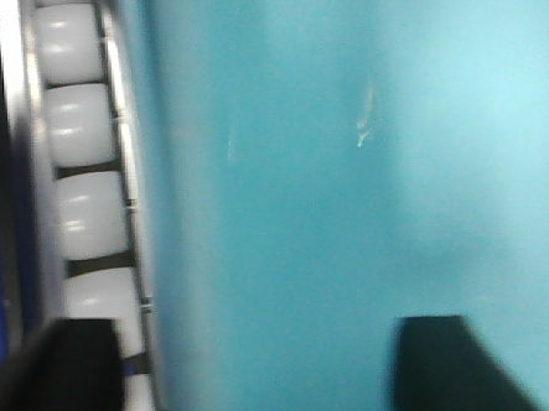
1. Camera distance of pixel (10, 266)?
~8.2 in
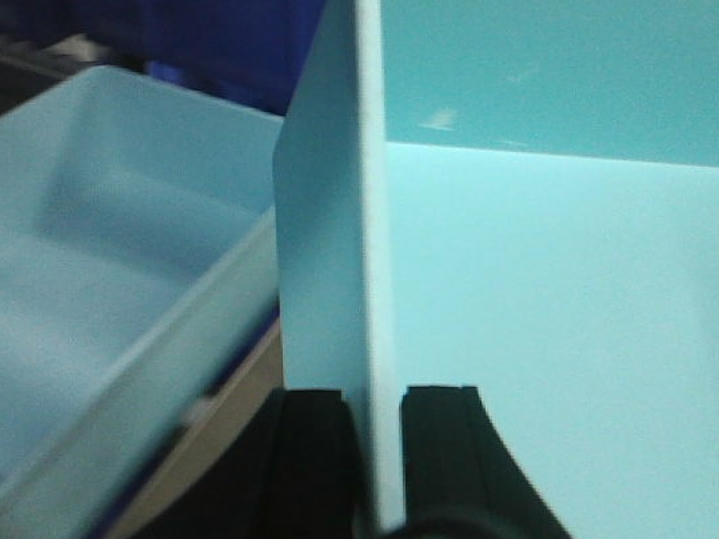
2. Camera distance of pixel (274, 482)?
~3.3 in
